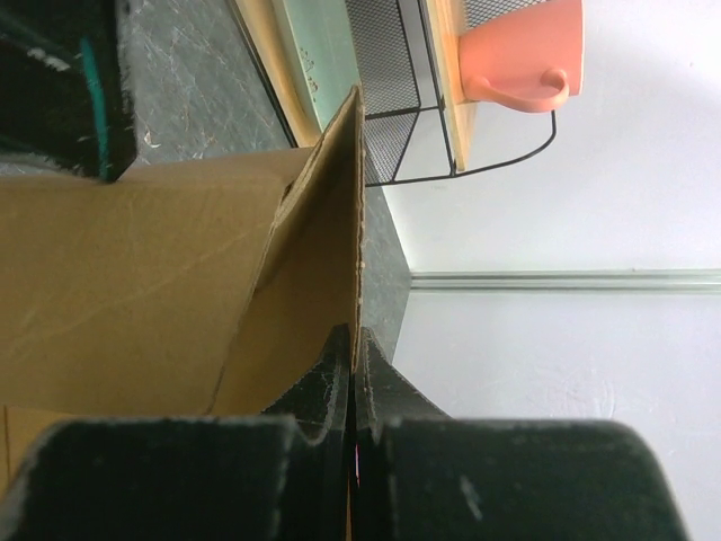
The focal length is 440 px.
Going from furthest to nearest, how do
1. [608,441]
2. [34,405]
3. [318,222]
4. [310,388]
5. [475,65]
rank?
1. [475,65]
2. [318,222]
3. [34,405]
4. [310,388]
5. [608,441]

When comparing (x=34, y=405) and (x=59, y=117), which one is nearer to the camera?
(x=59, y=117)

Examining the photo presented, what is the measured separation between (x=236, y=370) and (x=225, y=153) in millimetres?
236

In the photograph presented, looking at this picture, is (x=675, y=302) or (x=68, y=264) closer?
(x=68, y=264)

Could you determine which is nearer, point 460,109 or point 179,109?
point 179,109

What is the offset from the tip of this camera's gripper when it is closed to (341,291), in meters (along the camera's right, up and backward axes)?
(-0.004, 0.013, -0.015)

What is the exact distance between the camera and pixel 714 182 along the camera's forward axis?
1.885ft

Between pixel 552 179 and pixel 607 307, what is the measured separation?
24.5 centimetres

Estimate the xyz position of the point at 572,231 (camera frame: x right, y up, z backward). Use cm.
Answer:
(34.1, 6.4, -69.8)

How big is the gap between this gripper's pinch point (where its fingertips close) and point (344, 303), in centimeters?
1.7

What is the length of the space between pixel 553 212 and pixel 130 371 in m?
0.679

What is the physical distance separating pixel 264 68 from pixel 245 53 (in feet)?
0.072

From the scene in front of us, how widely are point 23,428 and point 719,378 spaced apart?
763 mm

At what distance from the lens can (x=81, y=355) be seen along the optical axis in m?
0.120

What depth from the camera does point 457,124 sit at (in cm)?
39.7

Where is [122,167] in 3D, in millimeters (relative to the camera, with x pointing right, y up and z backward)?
(-63, 28, -117)

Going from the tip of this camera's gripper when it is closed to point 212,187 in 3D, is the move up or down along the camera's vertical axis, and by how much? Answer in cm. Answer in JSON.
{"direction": "up", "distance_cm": 4.5}

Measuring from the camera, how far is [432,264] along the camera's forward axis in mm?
840

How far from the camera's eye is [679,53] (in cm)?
47.6

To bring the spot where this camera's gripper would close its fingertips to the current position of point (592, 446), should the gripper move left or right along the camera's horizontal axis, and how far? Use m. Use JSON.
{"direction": "right", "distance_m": 0.019}

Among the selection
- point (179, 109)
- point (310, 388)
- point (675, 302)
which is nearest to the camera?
point (310, 388)

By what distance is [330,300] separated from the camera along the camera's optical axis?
16.7 cm

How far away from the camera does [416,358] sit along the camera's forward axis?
0.756 metres

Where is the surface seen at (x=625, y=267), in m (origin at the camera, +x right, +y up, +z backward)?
(0.443, 0.007, -0.724)

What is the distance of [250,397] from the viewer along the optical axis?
0.172 m

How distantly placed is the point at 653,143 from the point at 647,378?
32.5 centimetres

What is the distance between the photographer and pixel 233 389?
0.173 m
